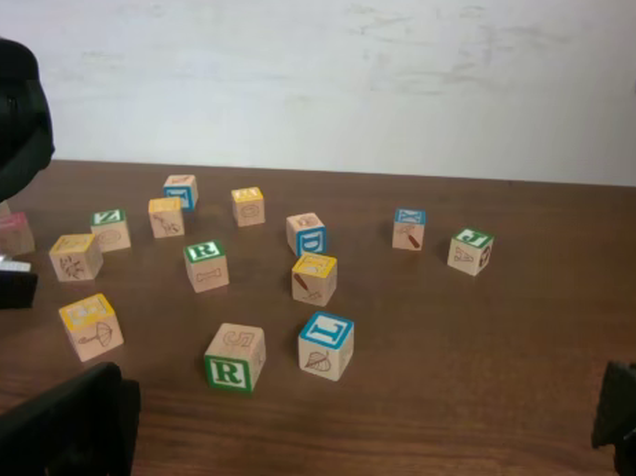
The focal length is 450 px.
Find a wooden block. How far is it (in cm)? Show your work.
Pixel: (236, 350)
Endpoints: (230, 390), (239, 325)
Apparent size = √((239 - 230)² + (390 - 325)²) = 66 px
Physical size ≈ 4.3 cm
Depth = focal length × physical size / apparent size = 450 × 4.3 / 66 = 29.3 cm
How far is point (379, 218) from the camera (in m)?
0.52
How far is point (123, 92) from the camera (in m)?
0.59
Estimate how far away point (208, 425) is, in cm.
27.5
